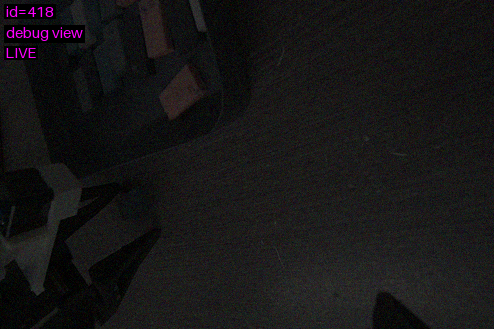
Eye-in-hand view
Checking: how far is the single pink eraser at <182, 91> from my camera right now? 23.7 cm
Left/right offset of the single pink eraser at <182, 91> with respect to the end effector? 4.9 cm left
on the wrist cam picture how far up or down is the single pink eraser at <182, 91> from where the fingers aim 1.5 cm up
